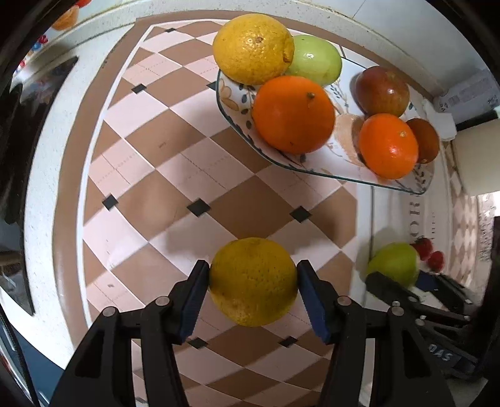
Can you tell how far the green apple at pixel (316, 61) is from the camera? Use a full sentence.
The estimated depth of the green apple at pixel (316, 61) from the camera is 4.6 in.
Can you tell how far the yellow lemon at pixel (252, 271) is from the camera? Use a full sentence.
The estimated depth of the yellow lemon at pixel (252, 271) from the camera is 3.7 in.
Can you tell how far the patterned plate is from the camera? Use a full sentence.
The estimated depth of the patterned plate from the camera is 6.2 in.
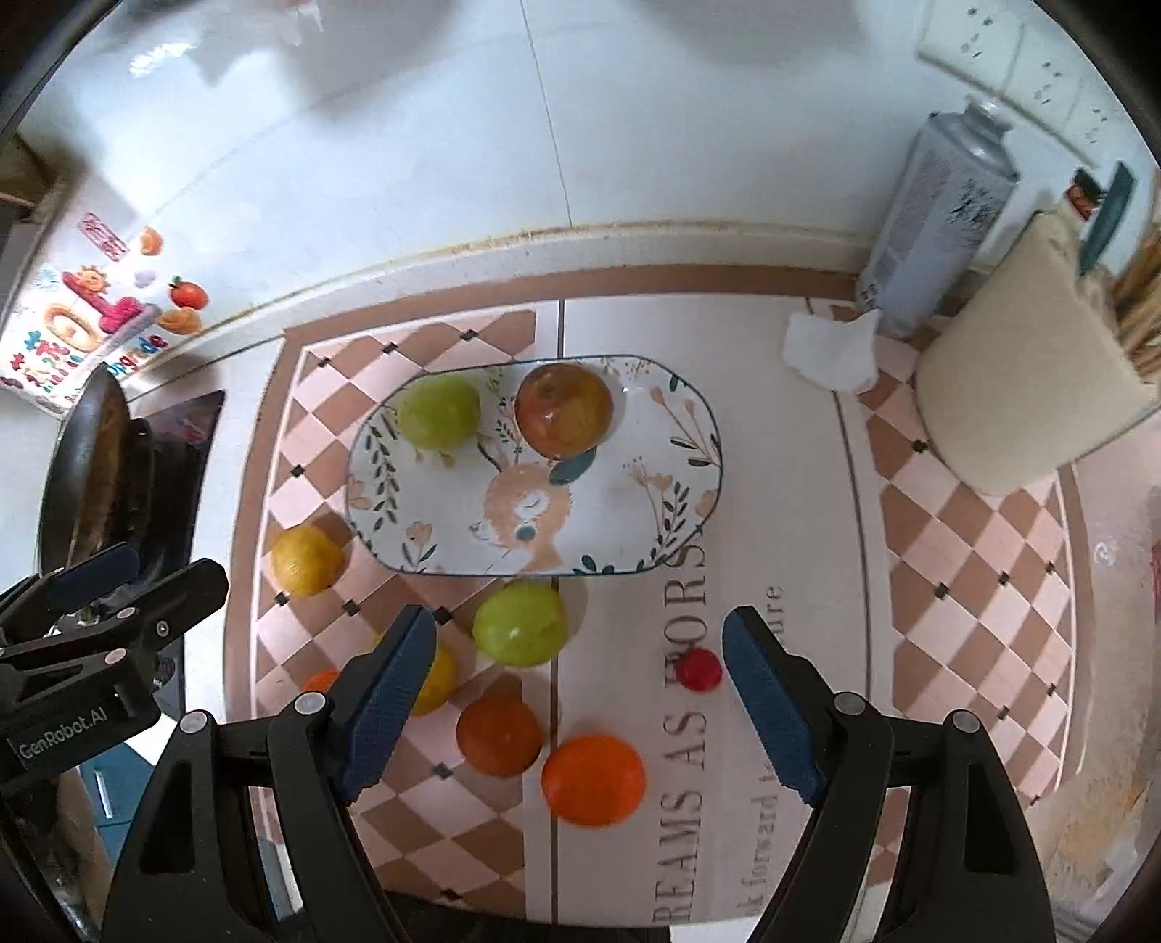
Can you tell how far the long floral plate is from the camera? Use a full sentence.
The estimated depth of the long floral plate from the camera is 12.5 in.
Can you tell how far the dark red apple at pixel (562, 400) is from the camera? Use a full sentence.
The estimated depth of the dark red apple at pixel (562, 400) from the camera is 10.7 in.
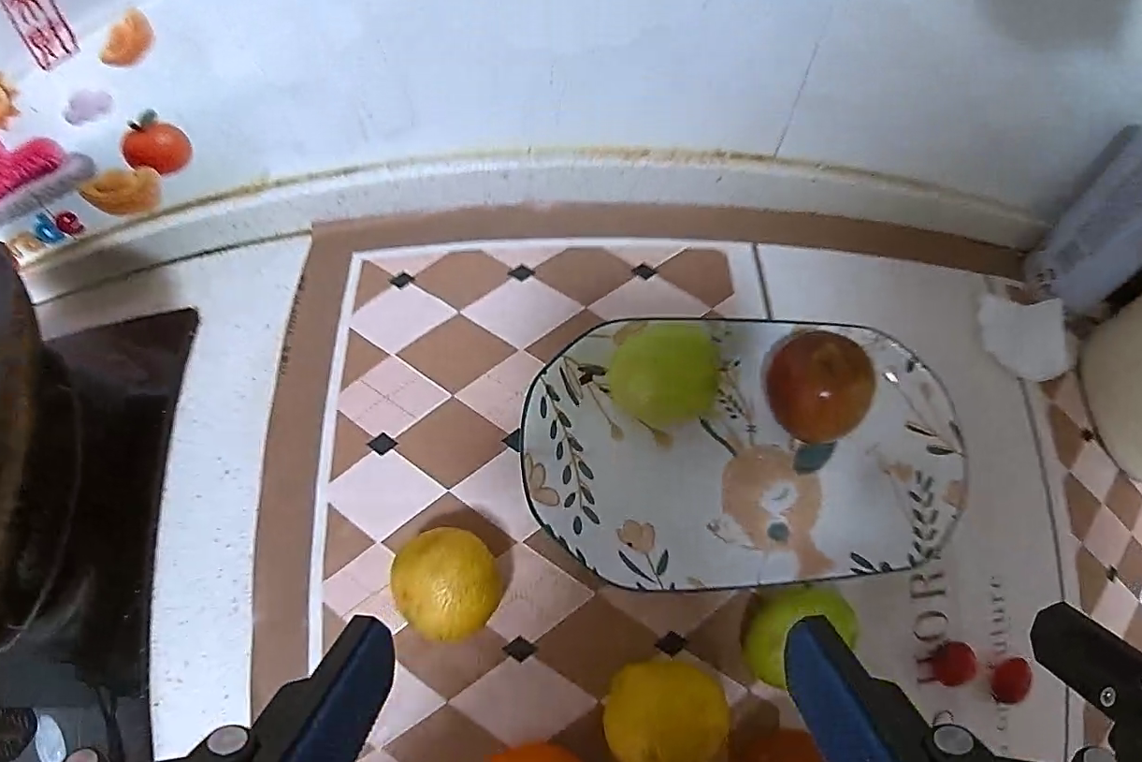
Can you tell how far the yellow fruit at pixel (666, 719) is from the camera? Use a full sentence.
The estimated depth of the yellow fruit at pixel (666, 719) from the camera is 9.4 in.
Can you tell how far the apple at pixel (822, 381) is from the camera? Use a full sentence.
The estimated depth of the apple at pixel (822, 381) from the camera is 11.2 in.
